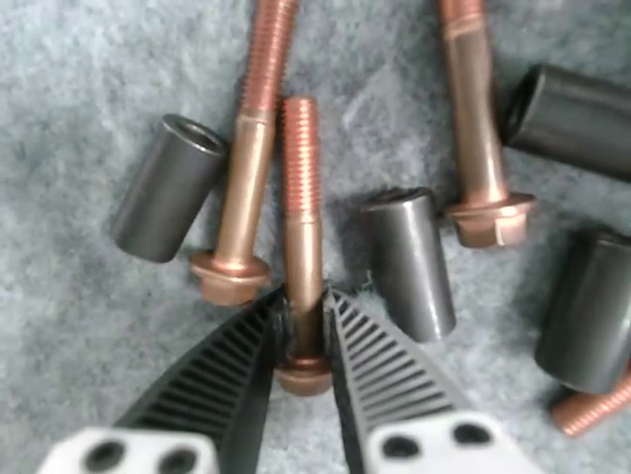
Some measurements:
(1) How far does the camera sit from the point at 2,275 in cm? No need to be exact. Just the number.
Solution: 13
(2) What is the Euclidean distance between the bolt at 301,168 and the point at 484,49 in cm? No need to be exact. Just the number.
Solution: 5
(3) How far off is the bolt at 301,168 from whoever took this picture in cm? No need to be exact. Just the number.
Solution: 10
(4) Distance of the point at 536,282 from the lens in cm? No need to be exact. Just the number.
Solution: 11
